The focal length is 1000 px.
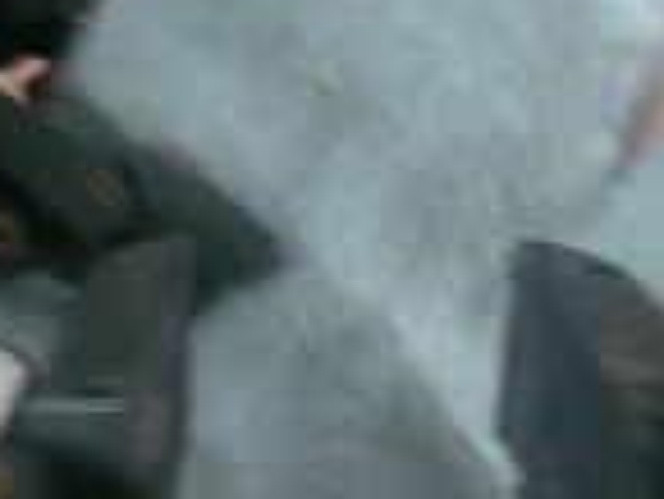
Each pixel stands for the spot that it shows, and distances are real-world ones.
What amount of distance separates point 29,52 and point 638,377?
0.345 feet

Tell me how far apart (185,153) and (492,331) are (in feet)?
0.150

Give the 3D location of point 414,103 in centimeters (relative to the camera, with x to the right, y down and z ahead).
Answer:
(1.0, -1.8, 12.7)

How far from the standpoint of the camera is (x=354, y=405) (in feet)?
0.387

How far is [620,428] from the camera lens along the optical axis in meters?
0.076

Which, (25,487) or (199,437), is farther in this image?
(199,437)

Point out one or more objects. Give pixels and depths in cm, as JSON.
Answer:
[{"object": "mitten", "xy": [428, 29], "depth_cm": 12.7}]

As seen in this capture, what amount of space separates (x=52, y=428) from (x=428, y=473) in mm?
53

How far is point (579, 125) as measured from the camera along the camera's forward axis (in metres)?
0.130

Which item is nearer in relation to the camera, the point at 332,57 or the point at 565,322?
the point at 565,322

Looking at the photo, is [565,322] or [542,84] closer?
[565,322]

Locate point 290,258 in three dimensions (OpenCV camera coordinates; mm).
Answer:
(-6, 1, 128)

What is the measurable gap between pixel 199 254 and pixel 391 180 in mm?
26

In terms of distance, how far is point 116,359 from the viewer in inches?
3.11

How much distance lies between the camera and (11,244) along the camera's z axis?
0.099m

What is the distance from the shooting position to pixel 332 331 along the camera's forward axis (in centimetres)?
12.2

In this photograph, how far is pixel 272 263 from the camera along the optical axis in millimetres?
128

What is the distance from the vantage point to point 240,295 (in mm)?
127
